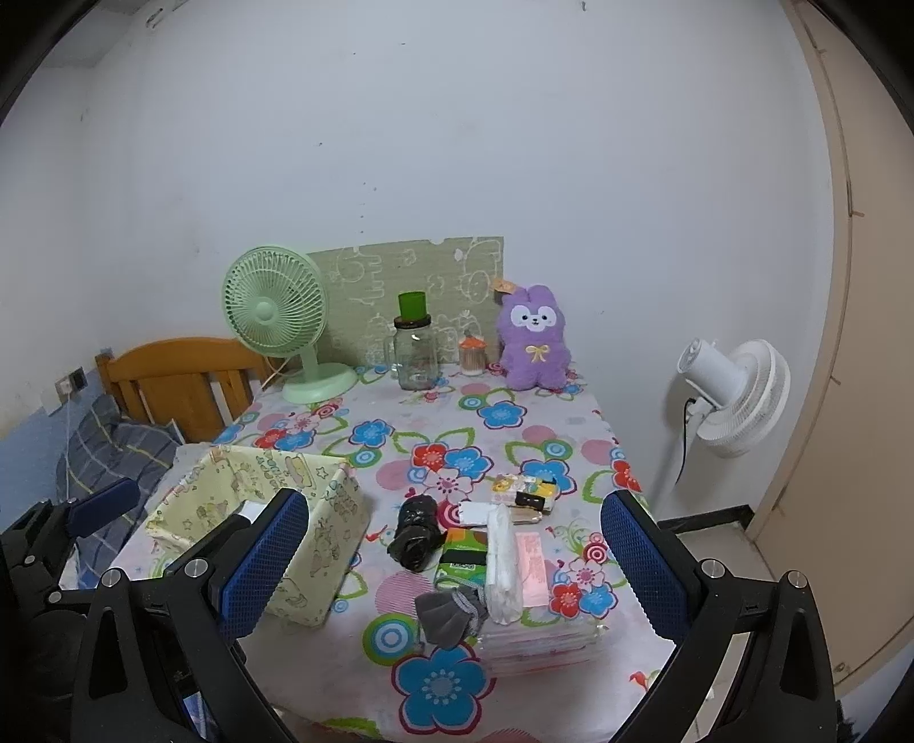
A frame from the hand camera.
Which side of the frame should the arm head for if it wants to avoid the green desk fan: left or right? right
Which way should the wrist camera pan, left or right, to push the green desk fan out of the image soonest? right
